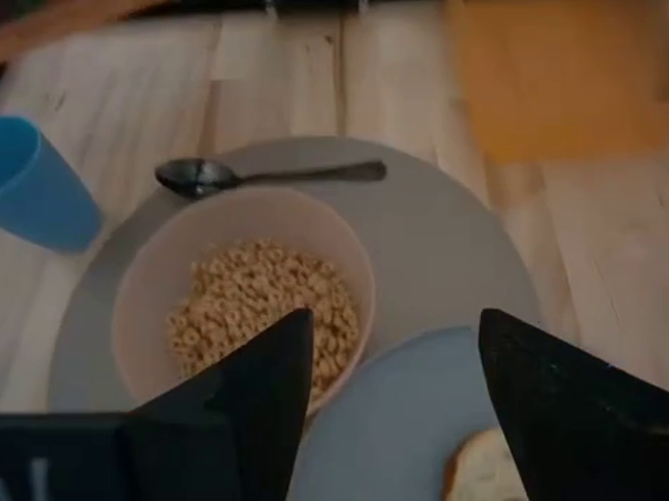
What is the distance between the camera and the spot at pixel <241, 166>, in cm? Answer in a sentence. From the viewpoint of this photo, the spot at pixel <241, 166> is 43.7 centimeters away.
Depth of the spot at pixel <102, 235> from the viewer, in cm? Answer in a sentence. The spot at pixel <102, 235> lies at roughly 41.9 centimeters from the camera.
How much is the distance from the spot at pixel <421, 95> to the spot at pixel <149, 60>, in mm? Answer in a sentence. Measured point to point, the spot at pixel <421, 95> and the spot at pixel <149, 60> are 313 millimeters apart.
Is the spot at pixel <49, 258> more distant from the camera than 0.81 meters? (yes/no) no
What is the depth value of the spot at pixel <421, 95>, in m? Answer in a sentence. From the viewpoint of this photo, the spot at pixel <421, 95> is 0.456 meters away.
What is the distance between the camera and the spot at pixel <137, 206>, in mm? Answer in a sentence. The range from the camera to the spot at pixel <137, 206> is 427 millimeters.
